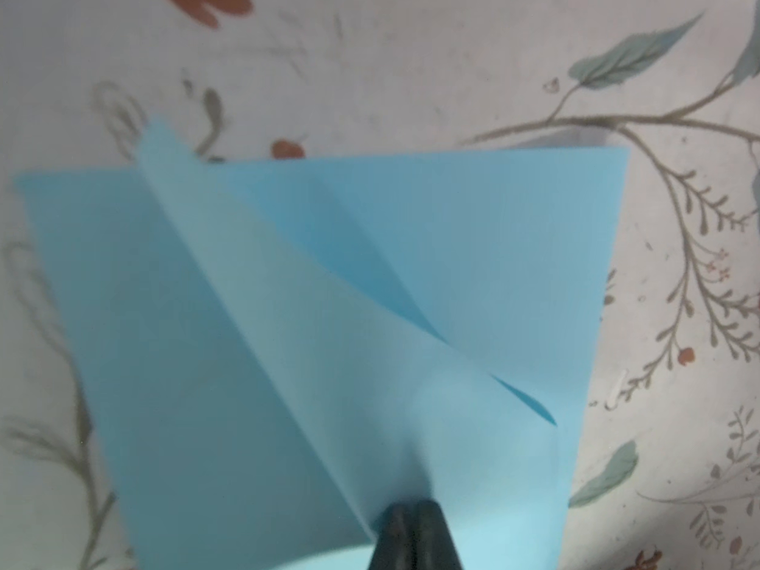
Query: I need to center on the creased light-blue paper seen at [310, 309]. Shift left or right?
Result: left
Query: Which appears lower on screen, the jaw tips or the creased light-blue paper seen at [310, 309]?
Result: the jaw tips
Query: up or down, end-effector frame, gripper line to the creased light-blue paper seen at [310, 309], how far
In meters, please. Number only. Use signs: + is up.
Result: 0.052
